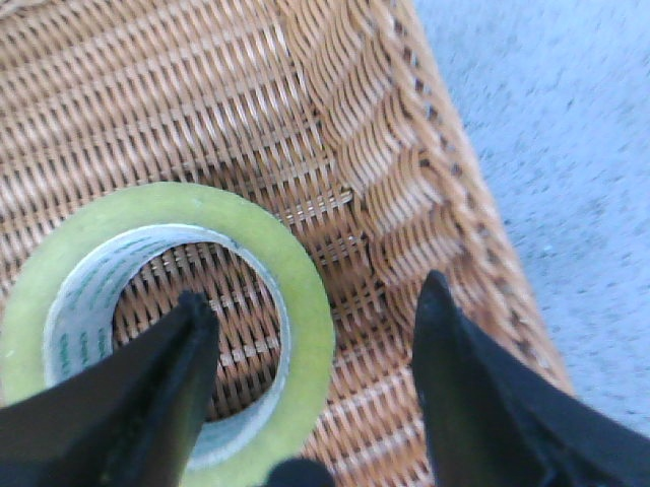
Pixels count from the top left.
**Tell me how far into the scene the basket floor at 203,111 sits, measured from the camera.**
233 mm

**Tell me how far into the scene pixel 314,321 sits, measured from the camera.**
171 mm

**Tell me how far into the scene the tape at 305,303 sits, measured from the camera.**
171 mm

**Tell me how far into the scene pixel 354,170 sits, measured from the camera.**
215 mm

**Tell me how far into the scene pixel 135,407 sits, measured from the camera.**
78 mm

**Tell me how far into the scene pixel 243,308 sits, measured from the camera.**
220 mm

**I need to know: is pixel 365,33 nearer the camera than pixel 16,87 is? (Y/N)**
Y

